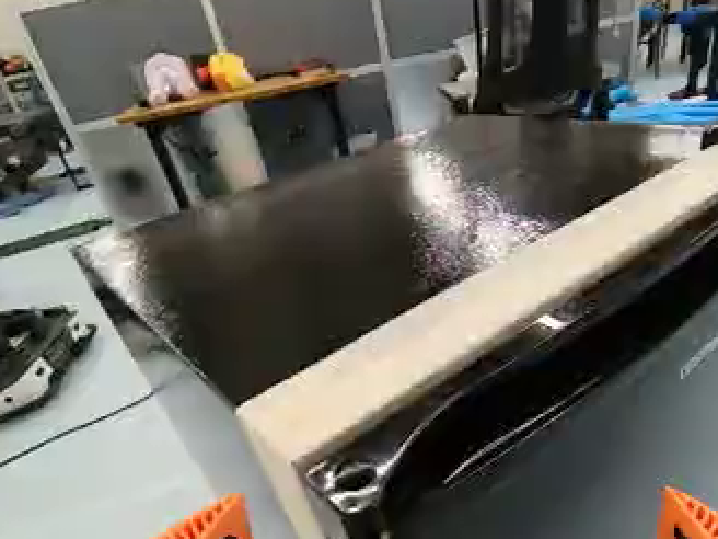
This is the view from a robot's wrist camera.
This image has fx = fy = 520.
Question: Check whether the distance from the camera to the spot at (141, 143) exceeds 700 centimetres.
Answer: No

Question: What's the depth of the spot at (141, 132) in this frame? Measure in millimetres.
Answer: 3233 millimetres

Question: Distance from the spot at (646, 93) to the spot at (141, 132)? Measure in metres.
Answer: 3.501 metres

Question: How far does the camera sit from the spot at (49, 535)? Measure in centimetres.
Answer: 131.6 centimetres

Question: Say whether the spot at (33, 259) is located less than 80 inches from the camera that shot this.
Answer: No

